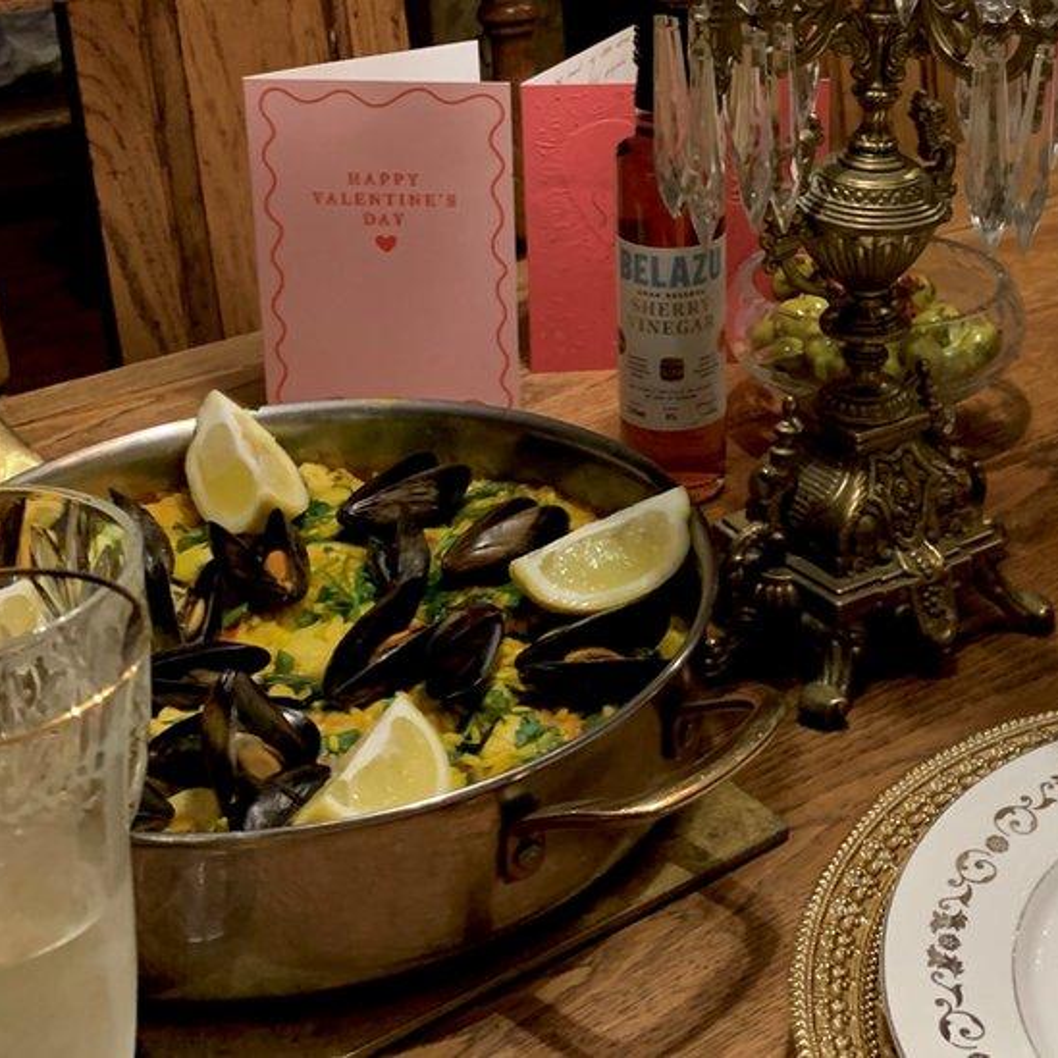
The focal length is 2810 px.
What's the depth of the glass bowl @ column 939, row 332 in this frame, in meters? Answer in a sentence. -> The glass bowl @ column 939, row 332 appears at a camera distance of 1.181 meters.
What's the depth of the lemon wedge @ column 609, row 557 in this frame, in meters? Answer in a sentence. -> The lemon wedge @ column 609, row 557 appears at a camera distance of 1.034 meters.
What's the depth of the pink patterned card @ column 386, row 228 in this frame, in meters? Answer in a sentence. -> The pink patterned card @ column 386, row 228 appears at a camera distance of 1.190 meters.
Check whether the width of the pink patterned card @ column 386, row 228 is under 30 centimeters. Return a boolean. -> true
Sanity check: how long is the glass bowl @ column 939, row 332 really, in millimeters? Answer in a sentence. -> Measured along its longest side, the glass bowl @ column 939, row 332 is about 126 millimeters.
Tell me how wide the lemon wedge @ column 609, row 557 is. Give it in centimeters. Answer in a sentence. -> A gripper closing on the lemon wedge @ column 609, row 557 needs an opening of about 3.2 centimeters.
